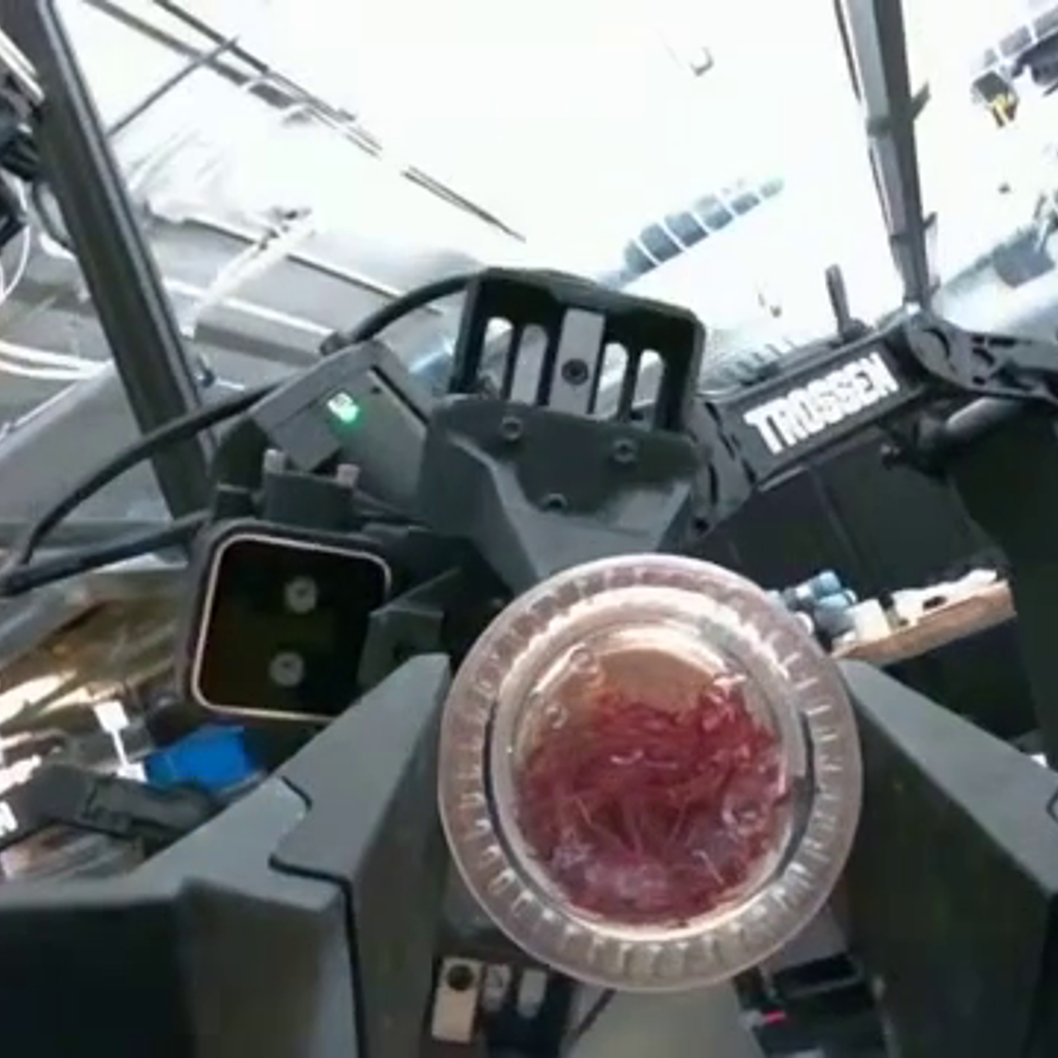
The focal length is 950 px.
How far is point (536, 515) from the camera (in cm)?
19.3
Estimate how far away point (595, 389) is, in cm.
21.8
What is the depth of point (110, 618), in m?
4.77
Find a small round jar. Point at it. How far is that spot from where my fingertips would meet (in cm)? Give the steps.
Where the fingertips would meet: pixel (645, 695), depth: about 10.9 cm
Small round jar: pixel (650, 762), depth: about 9.2 cm
Forward = object depth - fingertip depth = 9.2 - 10.9 = -1.7 cm
Right of the fingertips: about -0.1 cm
Down from the fingertips: about 0.4 cm
Straight-line distance = sqrt(forward^2 + right^2 + down^2) = sqrt((-1.7)^2 + (-0.1)^2 + 0.4^2) = 1.7 cm
